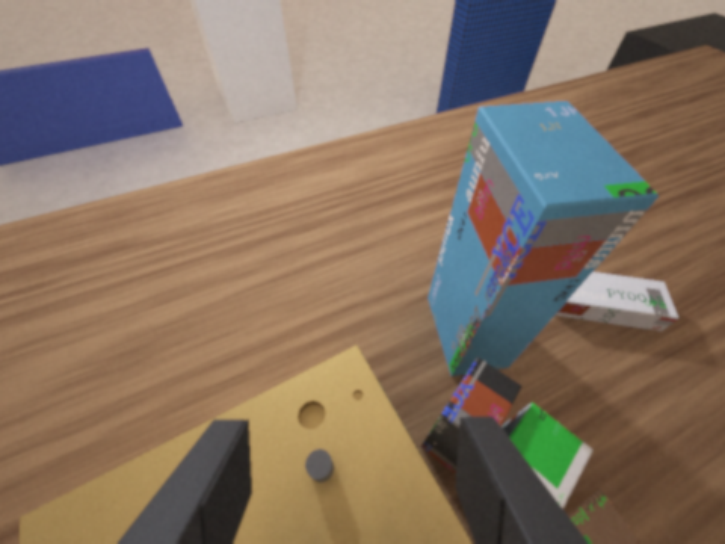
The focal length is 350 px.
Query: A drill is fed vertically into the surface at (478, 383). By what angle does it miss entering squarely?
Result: 0 degrees
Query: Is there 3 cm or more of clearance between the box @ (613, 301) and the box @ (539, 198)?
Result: Yes
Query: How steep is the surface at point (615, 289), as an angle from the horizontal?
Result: 0 degrees
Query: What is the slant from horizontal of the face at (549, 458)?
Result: 0 degrees
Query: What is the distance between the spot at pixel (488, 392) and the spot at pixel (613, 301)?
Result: 14 cm
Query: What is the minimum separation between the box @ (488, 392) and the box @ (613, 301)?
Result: 10 cm
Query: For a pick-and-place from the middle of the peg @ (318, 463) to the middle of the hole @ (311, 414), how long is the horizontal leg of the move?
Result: 2 cm
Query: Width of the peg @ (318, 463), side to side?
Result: 1 cm
